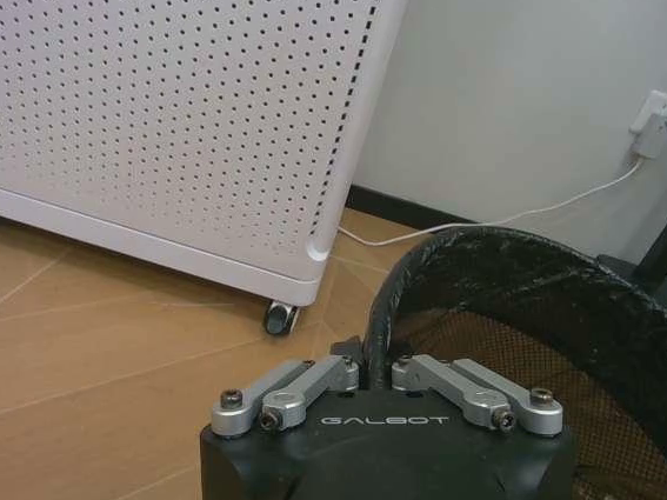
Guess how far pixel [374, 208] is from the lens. about 1.066 metres
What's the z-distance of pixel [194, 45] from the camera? about 0.496 metres
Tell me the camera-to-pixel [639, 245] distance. about 1.020 metres
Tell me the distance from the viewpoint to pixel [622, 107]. about 0.897 metres
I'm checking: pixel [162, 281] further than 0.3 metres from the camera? yes
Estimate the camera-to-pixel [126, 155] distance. about 0.570 metres
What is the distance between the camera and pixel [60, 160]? about 0.587 metres
